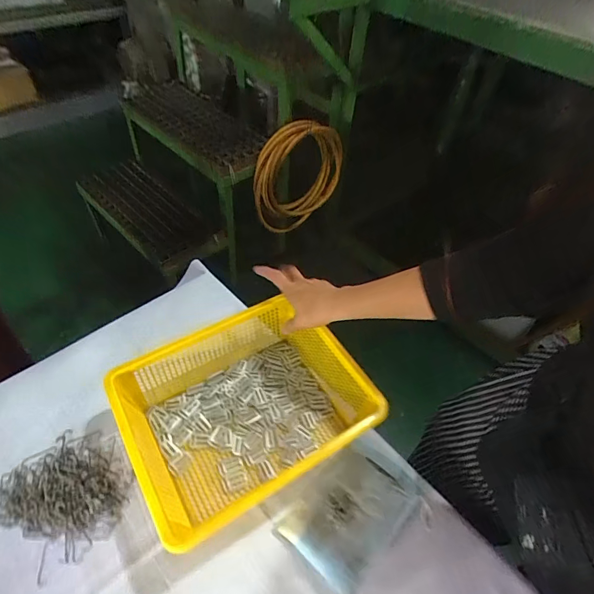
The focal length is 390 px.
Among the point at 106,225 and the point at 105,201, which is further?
the point at 106,225

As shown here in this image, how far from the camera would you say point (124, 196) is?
145.5 centimetres

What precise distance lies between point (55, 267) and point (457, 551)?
1740mm

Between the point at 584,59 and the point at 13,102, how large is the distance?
8.282 ft

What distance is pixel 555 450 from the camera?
377 mm

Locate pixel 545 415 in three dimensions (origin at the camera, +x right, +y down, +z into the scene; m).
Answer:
(0.265, 0.126, 0.420)

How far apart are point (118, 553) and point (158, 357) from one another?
23.7 centimetres

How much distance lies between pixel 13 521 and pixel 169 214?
1138 mm

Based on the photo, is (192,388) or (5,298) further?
(5,298)

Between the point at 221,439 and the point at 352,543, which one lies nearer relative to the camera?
the point at 352,543

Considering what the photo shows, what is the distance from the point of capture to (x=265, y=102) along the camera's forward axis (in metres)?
2.142

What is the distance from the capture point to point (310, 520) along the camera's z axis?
485 mm

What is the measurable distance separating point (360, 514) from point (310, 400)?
0.572ft

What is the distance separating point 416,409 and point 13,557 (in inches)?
44.44

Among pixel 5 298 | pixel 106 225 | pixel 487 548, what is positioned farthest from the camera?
pixel 106 225

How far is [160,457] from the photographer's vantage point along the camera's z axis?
21.44 inches

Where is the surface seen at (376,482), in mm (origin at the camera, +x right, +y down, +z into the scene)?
(105, 246, 521)

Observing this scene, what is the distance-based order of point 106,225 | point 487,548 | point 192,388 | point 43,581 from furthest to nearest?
point 106,225 > point 192,388 > point 487,548 > point 43,581

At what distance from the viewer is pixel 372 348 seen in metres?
1.349

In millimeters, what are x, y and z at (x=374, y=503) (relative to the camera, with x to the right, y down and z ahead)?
(99, 265, 505)

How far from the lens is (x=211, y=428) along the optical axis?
1.890 ft

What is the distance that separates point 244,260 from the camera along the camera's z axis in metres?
1.769

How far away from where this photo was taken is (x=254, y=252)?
177.7 centimetres
